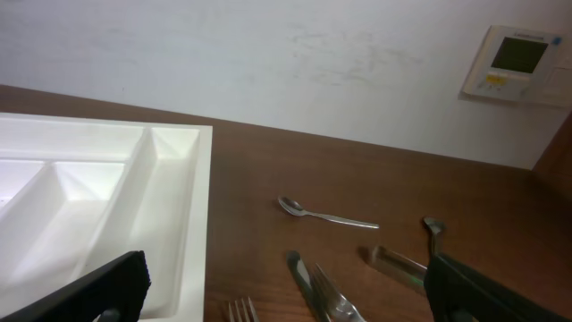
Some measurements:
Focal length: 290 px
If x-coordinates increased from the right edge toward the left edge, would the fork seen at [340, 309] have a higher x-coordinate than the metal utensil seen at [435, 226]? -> yes
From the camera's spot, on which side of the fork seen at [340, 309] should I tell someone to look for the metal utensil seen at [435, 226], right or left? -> right
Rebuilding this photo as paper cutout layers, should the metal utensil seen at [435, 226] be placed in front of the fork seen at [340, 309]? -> no
